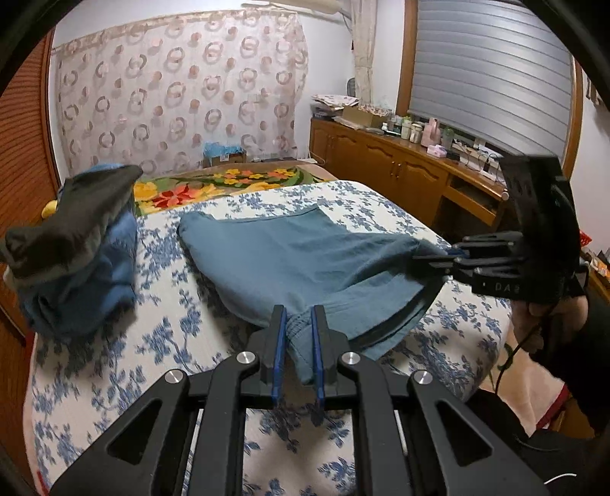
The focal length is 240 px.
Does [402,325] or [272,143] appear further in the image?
[272,143]

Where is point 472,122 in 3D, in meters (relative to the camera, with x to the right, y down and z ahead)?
(1.239, -0.961, 1.119)

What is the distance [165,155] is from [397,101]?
6.628 ft

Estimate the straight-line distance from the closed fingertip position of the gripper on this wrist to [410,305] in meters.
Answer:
0.096

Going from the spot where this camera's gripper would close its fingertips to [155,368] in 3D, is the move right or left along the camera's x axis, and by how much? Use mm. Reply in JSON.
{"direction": "left", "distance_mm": 134}

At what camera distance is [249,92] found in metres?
1.629

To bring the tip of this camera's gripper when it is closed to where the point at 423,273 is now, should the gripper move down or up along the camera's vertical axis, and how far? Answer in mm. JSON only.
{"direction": "up", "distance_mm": 21}

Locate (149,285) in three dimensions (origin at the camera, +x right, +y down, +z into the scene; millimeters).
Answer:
(-185, 35, 250)

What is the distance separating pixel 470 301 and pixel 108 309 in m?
0.447

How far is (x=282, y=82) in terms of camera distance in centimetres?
167.7

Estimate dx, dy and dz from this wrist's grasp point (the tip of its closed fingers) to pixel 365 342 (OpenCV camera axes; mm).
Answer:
(44, 21, 12)

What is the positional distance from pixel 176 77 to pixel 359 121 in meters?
1.535

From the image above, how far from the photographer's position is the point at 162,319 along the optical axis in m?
0.218

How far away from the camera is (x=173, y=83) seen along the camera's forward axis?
1294 millimetres

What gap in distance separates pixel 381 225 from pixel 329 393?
0.379 meters

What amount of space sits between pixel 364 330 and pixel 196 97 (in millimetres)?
2084

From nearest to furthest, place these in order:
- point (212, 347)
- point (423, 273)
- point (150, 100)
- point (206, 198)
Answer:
1. point (423, 273)
2. point (212, 347)
3. point (206, 198)
4. point (150, 100)

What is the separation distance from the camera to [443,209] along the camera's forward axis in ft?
4.056

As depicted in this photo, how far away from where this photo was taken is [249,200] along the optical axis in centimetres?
43.7

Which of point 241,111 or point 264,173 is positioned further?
point 241,111

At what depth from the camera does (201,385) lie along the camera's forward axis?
0.217 ft

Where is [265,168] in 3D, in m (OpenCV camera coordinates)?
(-0.200, -0.550, 1.370)

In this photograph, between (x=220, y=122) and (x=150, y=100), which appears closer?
(x=150, y=100)

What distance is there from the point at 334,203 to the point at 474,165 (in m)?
1.451

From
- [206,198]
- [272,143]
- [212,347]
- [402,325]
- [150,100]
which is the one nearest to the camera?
[402,325]

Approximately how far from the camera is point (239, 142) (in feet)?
6.156

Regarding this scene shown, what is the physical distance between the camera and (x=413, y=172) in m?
1.299
